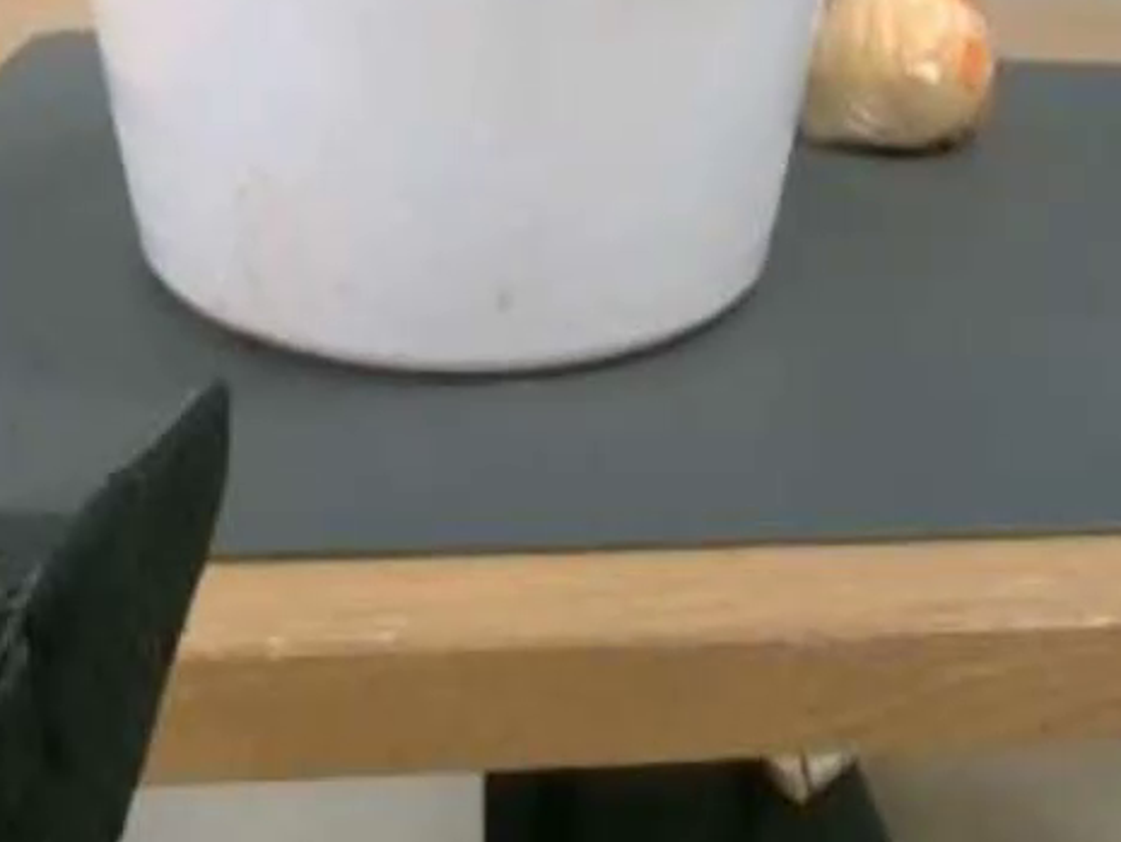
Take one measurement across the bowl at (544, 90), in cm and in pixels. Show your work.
True size ≈ 18.3 cm
Edges: (98, 37), (797, 121)
Apparent size = √((797 − 98)² + (121 − 37)²) = 704 px
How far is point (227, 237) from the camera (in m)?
0.288
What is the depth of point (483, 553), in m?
0.249
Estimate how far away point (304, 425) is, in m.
0.280
